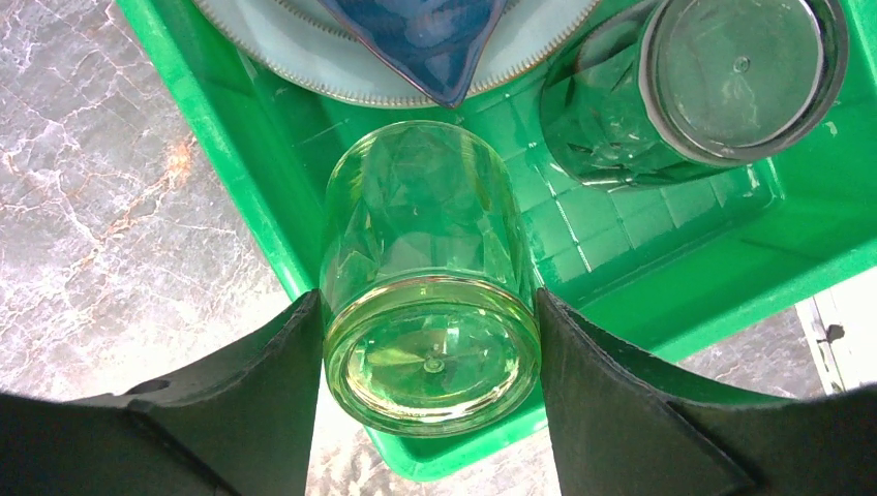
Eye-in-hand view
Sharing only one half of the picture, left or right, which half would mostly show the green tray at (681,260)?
Right.
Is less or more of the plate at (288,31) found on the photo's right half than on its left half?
Less.
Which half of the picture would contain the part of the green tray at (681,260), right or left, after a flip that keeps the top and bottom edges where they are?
Left.
